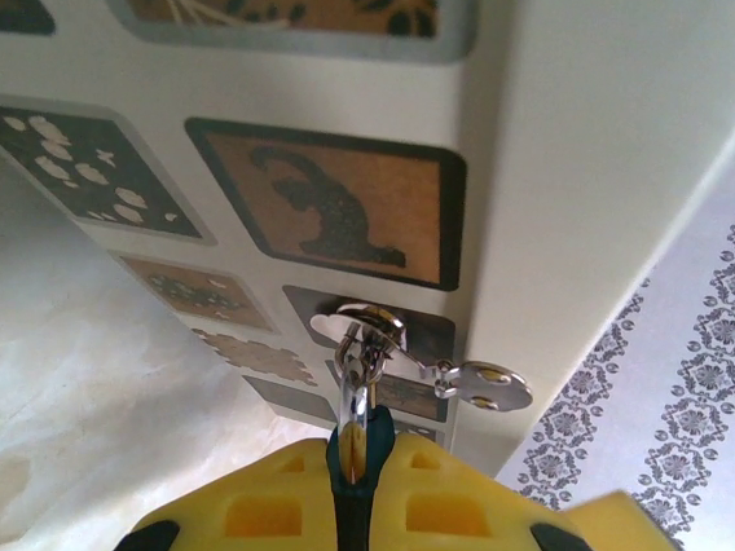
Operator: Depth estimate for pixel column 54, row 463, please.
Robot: approximately 13.1 cm
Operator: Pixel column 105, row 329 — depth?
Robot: approximately 13.3 cm
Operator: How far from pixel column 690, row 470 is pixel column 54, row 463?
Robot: approximately 72.2 cm
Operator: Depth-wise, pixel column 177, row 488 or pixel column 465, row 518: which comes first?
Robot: pixel column 465, row 518
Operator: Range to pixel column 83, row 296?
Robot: approximately 12.3 cm
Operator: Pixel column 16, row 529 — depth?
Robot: approximately 12.5 cm
